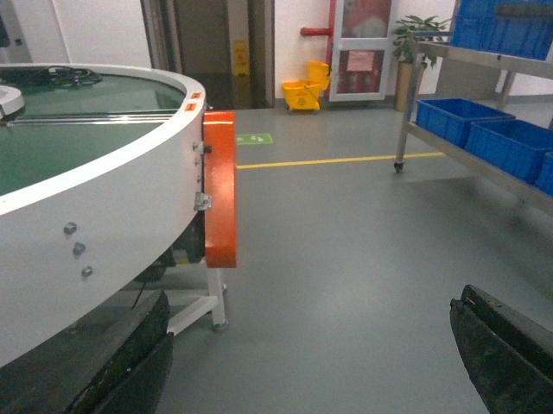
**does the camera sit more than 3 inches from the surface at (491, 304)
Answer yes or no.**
Yes.

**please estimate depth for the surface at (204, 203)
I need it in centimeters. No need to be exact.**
Approx. 94 centimeters.

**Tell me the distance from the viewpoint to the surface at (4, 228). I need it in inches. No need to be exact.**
Approx. 19 inches.

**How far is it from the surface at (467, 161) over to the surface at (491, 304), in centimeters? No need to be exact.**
Approx. 205 centimeters.

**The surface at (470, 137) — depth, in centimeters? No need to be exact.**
Approx. 189 centimeters.

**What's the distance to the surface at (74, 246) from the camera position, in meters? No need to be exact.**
Approx. 0.57 meters.

